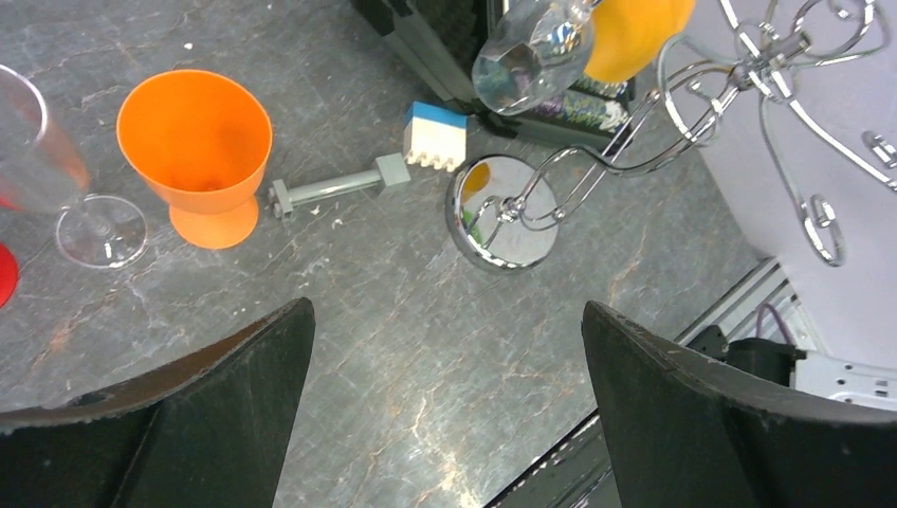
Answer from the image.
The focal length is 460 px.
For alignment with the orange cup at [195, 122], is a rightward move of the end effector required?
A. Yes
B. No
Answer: B.
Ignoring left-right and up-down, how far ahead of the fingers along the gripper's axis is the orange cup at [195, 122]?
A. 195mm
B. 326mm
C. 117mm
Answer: A.
